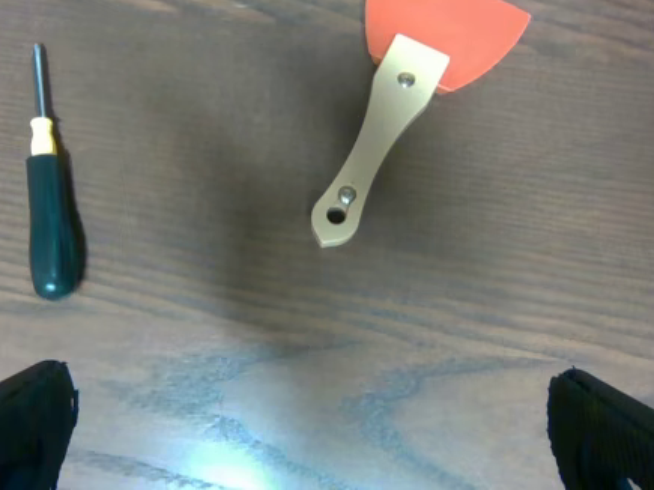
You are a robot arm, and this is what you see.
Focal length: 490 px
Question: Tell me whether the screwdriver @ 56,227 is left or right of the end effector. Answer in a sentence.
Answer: With respect to the fingers, the screwdriver is located on the left.

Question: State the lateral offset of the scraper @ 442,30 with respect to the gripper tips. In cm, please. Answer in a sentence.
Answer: The left/right gap between the gripper fingers and the scraper @ 442,30 measures 7.5 cm right.

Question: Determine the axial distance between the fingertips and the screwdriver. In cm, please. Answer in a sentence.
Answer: The forward offset of the screwdriver from the gripper's fingertips along the approach axis is 15.0 cm.

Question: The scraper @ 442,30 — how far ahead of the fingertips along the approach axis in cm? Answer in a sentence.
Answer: The forward offset of the scraper @ 442,30 from the gripper's fingertips along the approach axis is 23.5 cm.

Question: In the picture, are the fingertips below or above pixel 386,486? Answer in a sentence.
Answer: In the picture, the fingertips are above pixel 386,486.

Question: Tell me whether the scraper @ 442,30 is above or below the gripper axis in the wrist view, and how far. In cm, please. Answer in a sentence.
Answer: Looking through the wrist camera, the vertical separation between the gripper's forward line and the scraper @ 442,30 is 4.6 cm up.

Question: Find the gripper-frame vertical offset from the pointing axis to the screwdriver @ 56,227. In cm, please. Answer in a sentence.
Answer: The up/down offset of the screwdriver @ 56,227 from the tool axis, in the end effector's frame, is 4.1 cm down.

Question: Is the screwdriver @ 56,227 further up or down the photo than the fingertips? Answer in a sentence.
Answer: In the photo, the screwdriver @ 56,227 appears further up.

